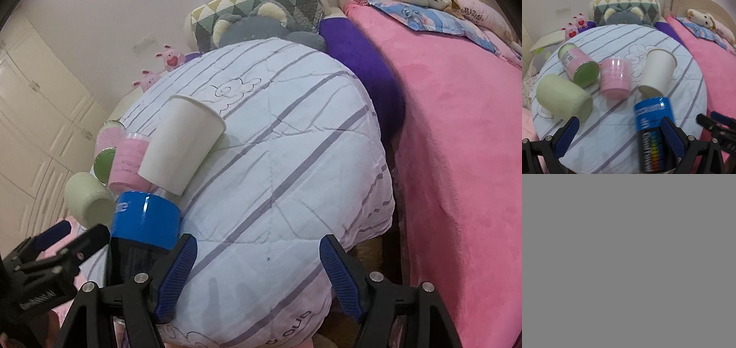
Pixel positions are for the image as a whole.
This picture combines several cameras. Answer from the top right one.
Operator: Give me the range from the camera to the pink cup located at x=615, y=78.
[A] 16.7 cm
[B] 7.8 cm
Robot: A
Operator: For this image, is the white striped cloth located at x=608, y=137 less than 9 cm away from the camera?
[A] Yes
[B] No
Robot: B
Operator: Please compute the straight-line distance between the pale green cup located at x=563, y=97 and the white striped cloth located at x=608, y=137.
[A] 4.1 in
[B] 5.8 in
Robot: A
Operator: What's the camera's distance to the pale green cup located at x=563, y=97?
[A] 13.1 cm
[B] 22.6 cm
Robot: A
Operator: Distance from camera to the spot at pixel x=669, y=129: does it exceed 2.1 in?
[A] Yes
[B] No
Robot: A
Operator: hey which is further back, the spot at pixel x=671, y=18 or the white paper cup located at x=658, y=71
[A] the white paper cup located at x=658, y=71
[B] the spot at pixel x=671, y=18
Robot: B
